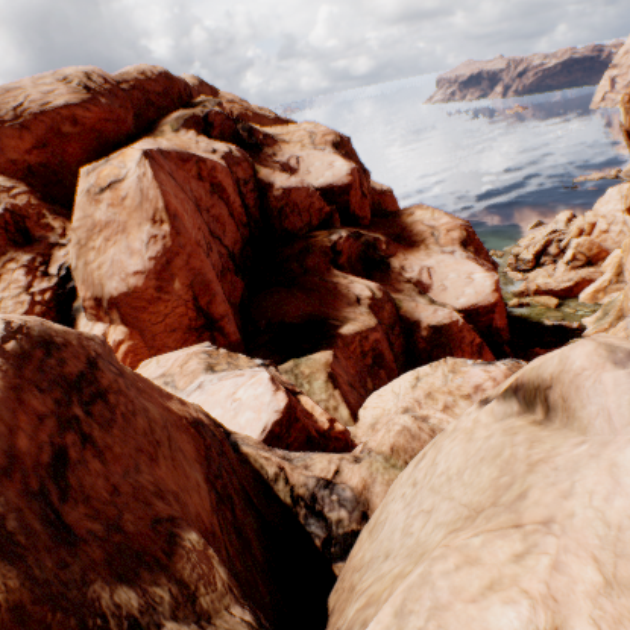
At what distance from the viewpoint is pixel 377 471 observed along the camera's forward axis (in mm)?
4454

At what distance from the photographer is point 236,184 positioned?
120ft

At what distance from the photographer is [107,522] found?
180 centimetres

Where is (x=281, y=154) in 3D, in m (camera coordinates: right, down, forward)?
(-3.24, -14.47, 45.59)

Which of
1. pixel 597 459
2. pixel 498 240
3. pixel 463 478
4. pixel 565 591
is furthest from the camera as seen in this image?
pixel 498 240

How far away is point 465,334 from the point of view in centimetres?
3575

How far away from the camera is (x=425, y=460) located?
2.80m

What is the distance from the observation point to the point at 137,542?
5.93 ft

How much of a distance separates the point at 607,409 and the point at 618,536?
0.48 metres

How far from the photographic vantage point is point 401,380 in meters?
22.1

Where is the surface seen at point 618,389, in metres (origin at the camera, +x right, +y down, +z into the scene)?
(1.00, 0.25, 1.67)

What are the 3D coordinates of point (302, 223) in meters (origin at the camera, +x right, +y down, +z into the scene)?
(-1.12, -7.10, 39.43)

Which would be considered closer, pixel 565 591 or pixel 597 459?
pixel 565 591

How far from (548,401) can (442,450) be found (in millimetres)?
739

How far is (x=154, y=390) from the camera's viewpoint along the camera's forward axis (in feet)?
13.1

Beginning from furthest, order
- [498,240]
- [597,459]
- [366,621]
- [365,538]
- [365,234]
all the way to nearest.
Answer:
[498,240], [365,234], [365,538], [366,621], [597,459]

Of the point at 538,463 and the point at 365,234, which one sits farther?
the point at 365,234

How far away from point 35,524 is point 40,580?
0.95ft

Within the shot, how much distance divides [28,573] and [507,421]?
6.35ft

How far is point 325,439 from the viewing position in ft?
54.2

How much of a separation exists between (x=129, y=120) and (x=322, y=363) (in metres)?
29.3

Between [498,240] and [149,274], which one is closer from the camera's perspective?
[149,274]

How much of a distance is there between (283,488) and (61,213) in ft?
116
